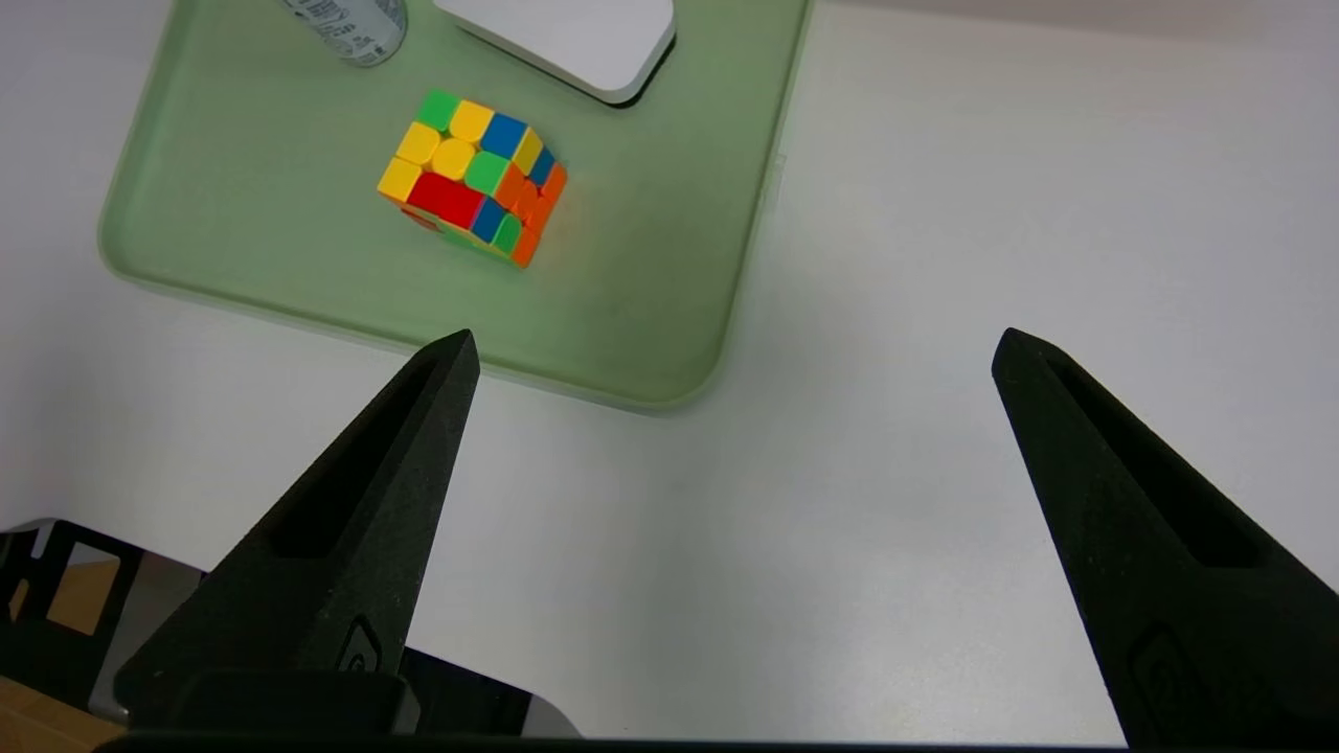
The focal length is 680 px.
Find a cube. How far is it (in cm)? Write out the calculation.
Location: (476, 176)
Endpoints: (399, 142), (552, 210)
Size in pixels = √((552 − 399)² + (210 − 142)²) = 167 px
Real size ≈ 7.6 cm
Distance = focal length × real size / size in pixels = 680 × 7.6 / 167 = 30.9 cm
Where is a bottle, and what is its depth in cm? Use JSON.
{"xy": [369, 32], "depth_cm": 36.5}
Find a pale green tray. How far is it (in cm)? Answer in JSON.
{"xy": [248, 221], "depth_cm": 38.8}
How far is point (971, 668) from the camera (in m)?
0.285
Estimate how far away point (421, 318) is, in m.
0.357
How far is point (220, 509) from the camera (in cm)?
36.5
